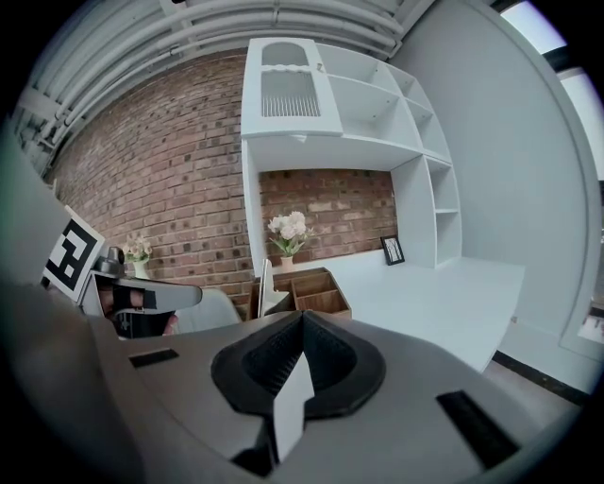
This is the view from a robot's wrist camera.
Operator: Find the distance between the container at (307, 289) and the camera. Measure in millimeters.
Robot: 333
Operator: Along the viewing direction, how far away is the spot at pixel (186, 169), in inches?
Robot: 22.5
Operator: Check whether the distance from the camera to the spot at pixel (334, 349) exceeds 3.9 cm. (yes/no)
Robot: yes
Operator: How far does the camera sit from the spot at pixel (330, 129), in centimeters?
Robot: 35.9
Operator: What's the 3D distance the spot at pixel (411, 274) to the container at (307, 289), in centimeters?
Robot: 48.6
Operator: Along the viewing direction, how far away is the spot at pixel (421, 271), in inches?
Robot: 20.4
